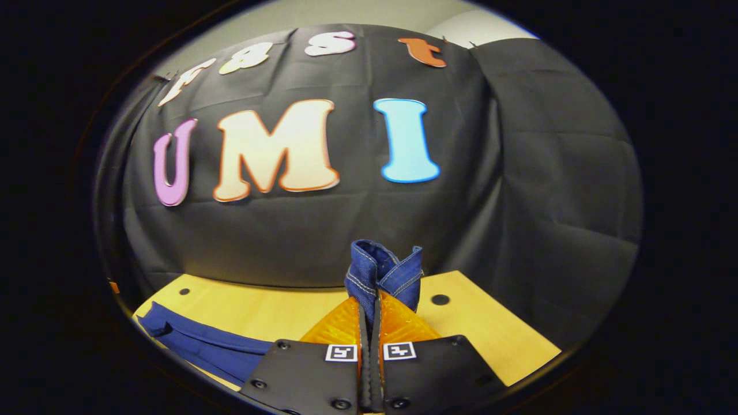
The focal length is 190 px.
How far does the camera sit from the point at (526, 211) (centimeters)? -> 43.8 centimeters
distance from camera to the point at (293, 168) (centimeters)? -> 50.1 centimeters
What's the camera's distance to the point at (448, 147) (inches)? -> 23.1 inches
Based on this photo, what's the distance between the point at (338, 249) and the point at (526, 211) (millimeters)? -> 648 millimeters
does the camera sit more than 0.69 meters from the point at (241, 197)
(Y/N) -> N
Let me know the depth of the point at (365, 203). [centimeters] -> 57.0 centimeters
